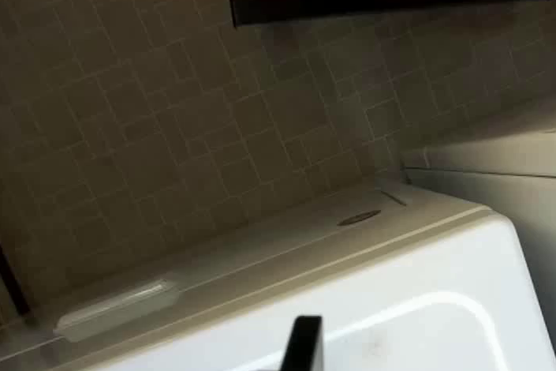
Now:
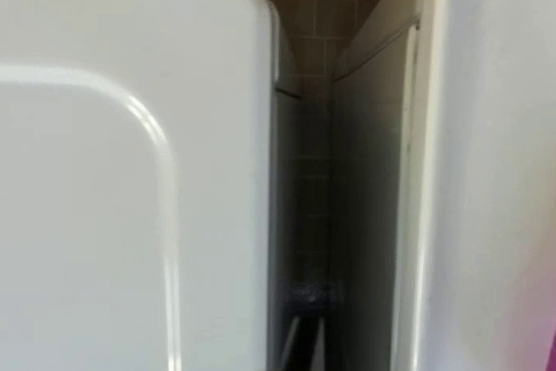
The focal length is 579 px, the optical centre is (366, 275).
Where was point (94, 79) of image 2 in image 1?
[438, 296]
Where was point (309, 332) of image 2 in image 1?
on the gripper
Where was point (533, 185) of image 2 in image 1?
out of view
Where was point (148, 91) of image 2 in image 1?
[467, 290]
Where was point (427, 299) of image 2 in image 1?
out of view
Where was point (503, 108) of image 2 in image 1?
out of view
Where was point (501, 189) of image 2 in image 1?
out of view
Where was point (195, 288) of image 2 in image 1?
out of view
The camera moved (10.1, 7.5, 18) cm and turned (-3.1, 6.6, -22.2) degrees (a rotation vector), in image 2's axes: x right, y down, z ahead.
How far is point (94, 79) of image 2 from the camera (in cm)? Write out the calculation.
In image 1: (438, 296)
Lens distortion: small
Without the rotation = (438, 296) rotated by (3.1, -6.6, 22.2) degrees = (365, 278)
Shift in x = 365 - 94 = 271 px
Pixels from centre = 365 - 366 = -1 px
Depth = (focal length * move right - pixels from centre * move ahead) / shift = (579 * 10.1 - (-1) * 18) / 271 = (5847.9 - (-18)) / 271 = 5865.9 / 271 = 21.6 cm
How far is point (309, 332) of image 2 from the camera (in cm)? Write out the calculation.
In image 1: it moves with the camera, so can't triangulate
Estimated depth ≈ 14.3 cm
